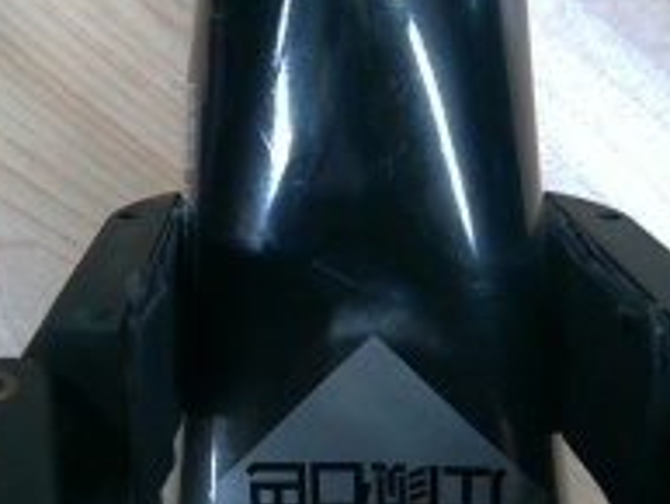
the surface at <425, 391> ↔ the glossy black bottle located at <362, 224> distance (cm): 1.9
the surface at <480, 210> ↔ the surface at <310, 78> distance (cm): 2.3
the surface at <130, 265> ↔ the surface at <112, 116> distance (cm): 7.4
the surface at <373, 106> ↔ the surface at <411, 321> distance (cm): 2.3
